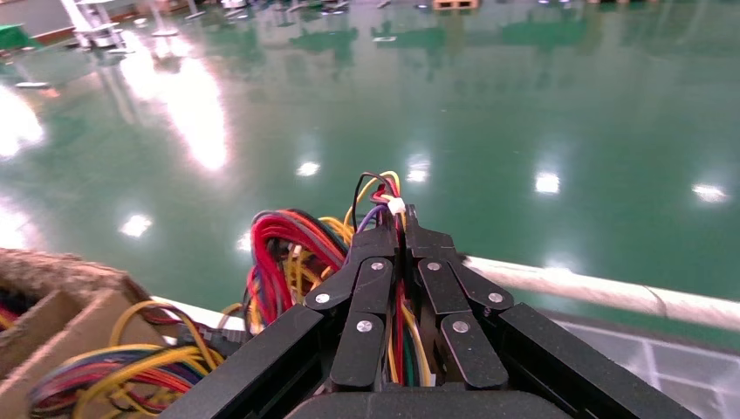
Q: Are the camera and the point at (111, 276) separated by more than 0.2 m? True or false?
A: True
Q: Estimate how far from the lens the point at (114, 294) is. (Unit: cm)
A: 32 cm
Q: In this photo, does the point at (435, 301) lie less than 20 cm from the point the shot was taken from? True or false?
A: True
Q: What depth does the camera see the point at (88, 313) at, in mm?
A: 295 mm
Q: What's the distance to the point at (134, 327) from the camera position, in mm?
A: 326 mm
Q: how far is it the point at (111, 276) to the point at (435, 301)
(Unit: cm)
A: 34 cm
